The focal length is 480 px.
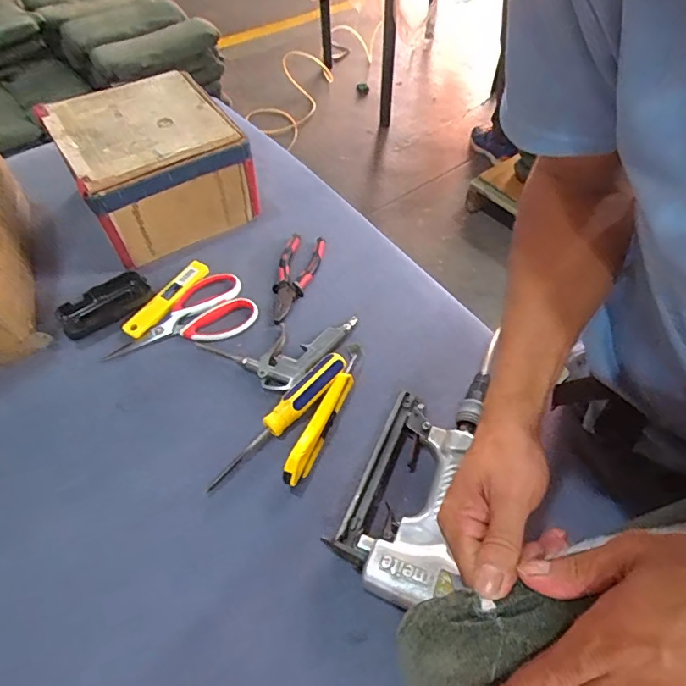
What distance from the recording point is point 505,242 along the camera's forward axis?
1.691m

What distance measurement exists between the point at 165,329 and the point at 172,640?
1.089 ft

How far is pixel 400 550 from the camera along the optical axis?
1.377 ft

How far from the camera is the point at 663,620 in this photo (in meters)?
0.221

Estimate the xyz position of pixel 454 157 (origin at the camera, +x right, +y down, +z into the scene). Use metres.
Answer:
(0.464, -0.771, 2.009)

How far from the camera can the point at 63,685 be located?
1.374 feet

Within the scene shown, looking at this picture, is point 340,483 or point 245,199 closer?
point 340,483

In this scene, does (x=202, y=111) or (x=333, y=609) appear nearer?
(x=333, y=609)

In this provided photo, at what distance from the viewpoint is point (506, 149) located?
193.0cm

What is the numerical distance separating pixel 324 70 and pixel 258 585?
2.445m

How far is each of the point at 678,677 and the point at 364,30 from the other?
2.690 metres

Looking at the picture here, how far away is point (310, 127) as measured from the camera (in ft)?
7.086

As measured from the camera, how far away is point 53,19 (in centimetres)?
194.7

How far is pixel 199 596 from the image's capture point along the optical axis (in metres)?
0.443

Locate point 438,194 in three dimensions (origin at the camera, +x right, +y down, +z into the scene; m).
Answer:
(0.373, -0.582, 1.886)

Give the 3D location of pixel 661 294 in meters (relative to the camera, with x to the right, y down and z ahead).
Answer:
(0.201, -0.031, 0.304)

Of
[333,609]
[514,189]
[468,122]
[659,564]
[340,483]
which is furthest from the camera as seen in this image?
[468,122]

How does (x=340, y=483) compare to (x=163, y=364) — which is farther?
(x=163, y=364)

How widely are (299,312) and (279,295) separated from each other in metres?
0.036

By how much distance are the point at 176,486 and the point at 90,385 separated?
0.163 m

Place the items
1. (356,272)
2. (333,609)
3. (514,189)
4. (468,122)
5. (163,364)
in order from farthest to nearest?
1. (468,122)
2. (514,189)
3. (356,272)
4. (163,364)
5. (333,609)

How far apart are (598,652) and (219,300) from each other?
518 mm

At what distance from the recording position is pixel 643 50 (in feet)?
0.641
